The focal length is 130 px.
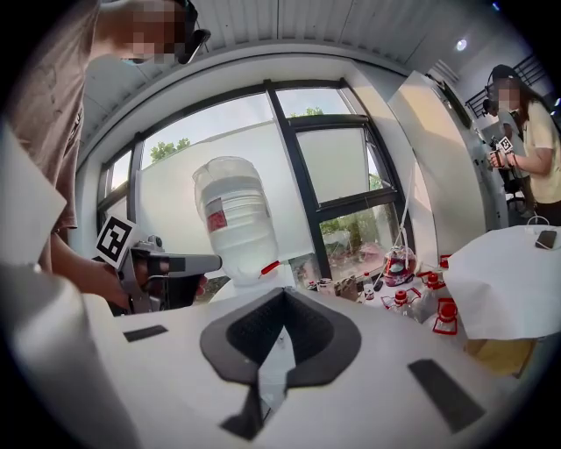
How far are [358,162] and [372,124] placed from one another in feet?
1.437

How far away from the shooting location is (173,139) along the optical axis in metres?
1.016

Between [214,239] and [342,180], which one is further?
[342,180]

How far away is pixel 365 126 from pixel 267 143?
1016 millimetres

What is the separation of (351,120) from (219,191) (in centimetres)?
136.4

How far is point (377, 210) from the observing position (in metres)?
1.154

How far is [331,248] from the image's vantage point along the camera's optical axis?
1144 mm

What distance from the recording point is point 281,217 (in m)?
0.994

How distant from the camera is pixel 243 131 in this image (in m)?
1.022

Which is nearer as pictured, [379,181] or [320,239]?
[320,239]

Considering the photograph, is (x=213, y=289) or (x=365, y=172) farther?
(x=365, y=172)

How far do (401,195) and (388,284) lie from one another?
0.783 metres

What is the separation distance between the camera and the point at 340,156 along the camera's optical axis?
109.3 centimetres

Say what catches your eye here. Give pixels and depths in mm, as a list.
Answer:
- bottle [231,220]: 404 mm

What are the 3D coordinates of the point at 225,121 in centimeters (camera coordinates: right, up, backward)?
(-55.1, 97.2, -103.7)

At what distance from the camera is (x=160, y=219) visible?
973 mm

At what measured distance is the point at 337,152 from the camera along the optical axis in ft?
3.573

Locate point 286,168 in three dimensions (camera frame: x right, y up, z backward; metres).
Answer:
(0.024, 0.428, -1.011)
